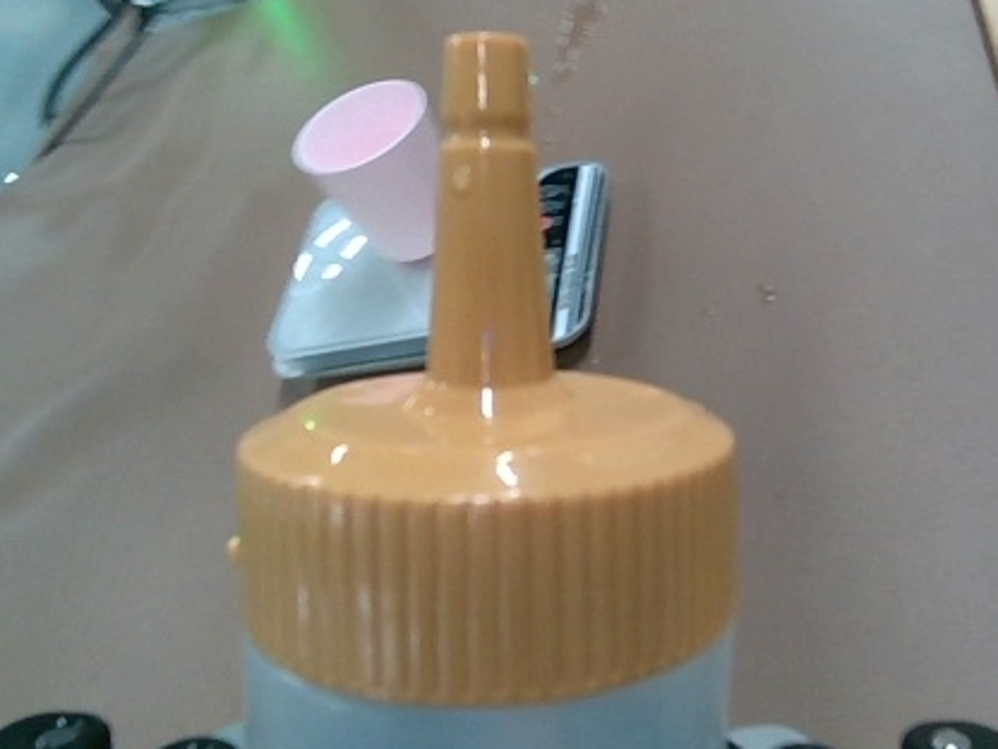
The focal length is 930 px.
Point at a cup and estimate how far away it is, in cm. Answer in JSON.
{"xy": [365, 150], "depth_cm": 49.8}
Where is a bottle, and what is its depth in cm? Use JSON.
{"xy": [488, 548], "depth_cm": 7.1}
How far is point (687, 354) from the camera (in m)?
0.493
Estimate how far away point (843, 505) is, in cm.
41.1
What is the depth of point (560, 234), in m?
0.552
